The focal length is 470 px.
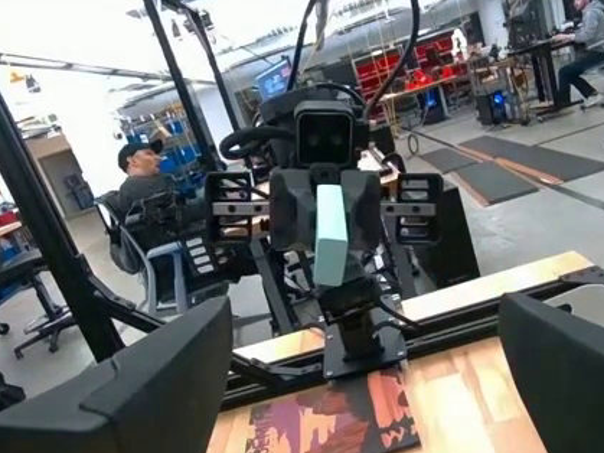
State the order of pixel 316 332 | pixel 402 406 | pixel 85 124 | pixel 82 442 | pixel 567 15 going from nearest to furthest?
pixel 82 442 → pixel 402 406 → pixel 316 332 → pixel 85 124 → pixel 567 15

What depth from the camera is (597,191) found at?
316.5 cm

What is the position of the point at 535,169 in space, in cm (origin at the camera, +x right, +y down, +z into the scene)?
(203.7, -49.6, 392.8)

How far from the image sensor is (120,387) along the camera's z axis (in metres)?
0.064

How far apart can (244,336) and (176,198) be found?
3.189 ft

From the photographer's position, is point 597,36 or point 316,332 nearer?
point 316,332

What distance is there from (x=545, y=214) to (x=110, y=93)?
4.126 meters

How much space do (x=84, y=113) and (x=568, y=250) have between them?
4.412 m

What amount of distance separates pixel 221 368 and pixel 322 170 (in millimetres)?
272

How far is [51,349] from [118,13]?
3056 millimetres

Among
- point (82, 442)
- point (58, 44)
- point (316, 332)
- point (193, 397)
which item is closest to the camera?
point (82, 442)

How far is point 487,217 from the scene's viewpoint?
337.9 cm

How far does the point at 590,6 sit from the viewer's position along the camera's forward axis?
4.815 metres

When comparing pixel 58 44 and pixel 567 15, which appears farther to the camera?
pixel 567 15

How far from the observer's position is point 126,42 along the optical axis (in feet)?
15.189

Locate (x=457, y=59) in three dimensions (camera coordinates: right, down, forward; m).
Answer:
(1.844, -1.965, 5.400)

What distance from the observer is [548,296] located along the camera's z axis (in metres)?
0.678

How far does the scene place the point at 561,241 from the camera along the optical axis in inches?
104.69

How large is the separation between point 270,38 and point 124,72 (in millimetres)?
1491

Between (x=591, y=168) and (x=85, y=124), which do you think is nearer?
(x=591, y=168)

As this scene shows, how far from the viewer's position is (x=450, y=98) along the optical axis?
5.980 metres

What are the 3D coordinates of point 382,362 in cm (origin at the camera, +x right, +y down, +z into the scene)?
(11.5, 19.3, 65.1)

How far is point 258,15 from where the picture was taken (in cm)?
477.1
